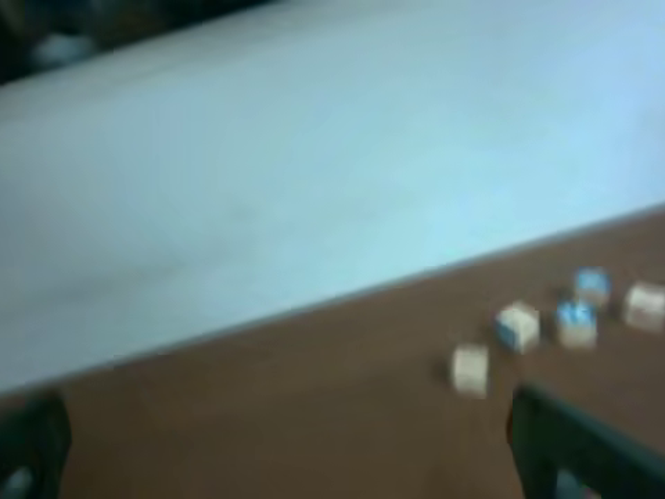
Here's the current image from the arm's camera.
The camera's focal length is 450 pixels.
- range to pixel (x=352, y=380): 51 centimetres
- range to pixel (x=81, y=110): 48 centimetres
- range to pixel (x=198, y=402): 52 centimetres
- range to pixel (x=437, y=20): 51 centimetres
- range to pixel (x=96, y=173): 52 centimetres
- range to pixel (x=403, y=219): 63 centimetres
